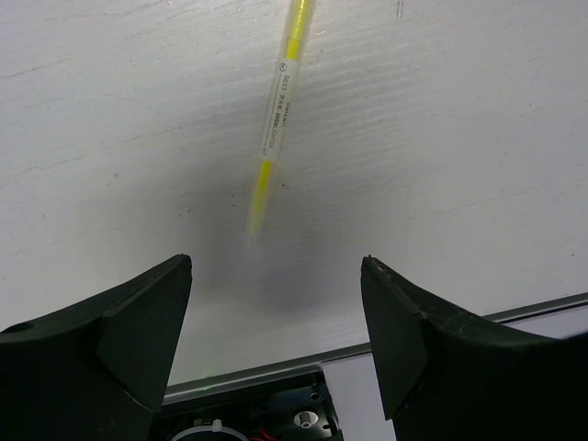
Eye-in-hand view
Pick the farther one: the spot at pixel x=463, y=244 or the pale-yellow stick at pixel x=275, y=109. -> spot at pixel x=463, y=244
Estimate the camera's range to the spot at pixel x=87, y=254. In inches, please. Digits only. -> 8.3
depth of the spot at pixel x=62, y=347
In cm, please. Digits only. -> 6.6
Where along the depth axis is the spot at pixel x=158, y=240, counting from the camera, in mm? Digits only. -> 210
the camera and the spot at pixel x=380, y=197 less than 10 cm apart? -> nope
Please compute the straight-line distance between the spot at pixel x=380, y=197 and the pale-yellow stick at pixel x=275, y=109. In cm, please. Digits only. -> 7.6
